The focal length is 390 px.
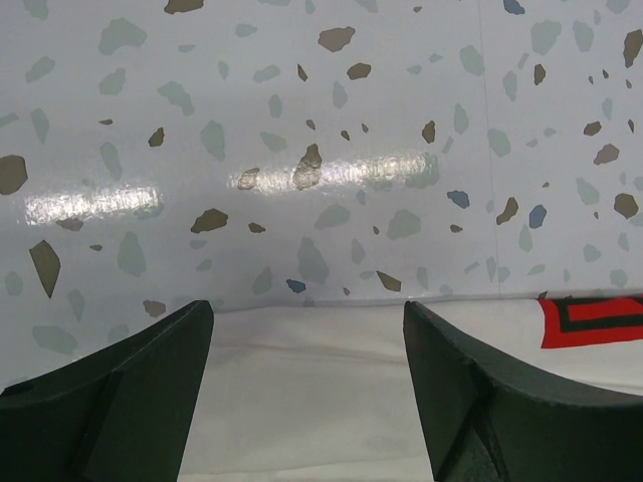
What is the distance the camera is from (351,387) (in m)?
0.23

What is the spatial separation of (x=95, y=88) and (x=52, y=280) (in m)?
0.09

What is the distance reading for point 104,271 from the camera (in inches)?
7.53

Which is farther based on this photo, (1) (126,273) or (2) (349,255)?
(2) (349,255)

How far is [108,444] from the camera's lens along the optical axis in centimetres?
7.6

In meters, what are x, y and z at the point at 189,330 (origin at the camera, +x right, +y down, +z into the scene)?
(-0.043, 0.027, 0.122)

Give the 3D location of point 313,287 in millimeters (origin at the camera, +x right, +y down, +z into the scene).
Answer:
(-8, 24, 216)

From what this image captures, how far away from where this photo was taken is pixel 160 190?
0.636 ft

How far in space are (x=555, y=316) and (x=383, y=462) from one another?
0.452 ft

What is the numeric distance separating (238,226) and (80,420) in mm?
142

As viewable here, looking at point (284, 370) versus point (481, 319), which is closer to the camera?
point (284, 370)

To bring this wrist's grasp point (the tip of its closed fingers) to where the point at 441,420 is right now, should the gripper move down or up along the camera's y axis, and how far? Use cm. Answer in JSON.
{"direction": "down", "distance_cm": 2.2}

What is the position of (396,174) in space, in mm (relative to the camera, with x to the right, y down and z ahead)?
(39, -40, 222)

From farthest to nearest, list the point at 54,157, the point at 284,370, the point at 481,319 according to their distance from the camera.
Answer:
the point at 481,319 → the point at 284,370 → the point at 54,157

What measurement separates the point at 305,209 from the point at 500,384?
6.02 inches

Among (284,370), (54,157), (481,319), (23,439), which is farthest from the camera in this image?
(481,319)

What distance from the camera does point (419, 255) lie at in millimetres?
229

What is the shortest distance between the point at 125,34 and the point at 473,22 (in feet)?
0.61

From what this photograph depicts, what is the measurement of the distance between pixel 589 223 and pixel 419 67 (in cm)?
15.2

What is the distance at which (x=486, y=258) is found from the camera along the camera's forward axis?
0.24 meters

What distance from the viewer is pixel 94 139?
0.18m

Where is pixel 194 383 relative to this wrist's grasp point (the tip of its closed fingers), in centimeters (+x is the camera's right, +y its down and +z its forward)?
(-3.5, 2.1, -2.1)

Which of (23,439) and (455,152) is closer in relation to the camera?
(23,439)

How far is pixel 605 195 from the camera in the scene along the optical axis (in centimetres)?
25.6

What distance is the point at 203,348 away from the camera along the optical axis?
0.14 meters

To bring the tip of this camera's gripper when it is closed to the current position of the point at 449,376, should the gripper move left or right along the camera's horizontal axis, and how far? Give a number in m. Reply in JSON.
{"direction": "right", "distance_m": 0.038}

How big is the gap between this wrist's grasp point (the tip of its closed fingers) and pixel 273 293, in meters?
0.07
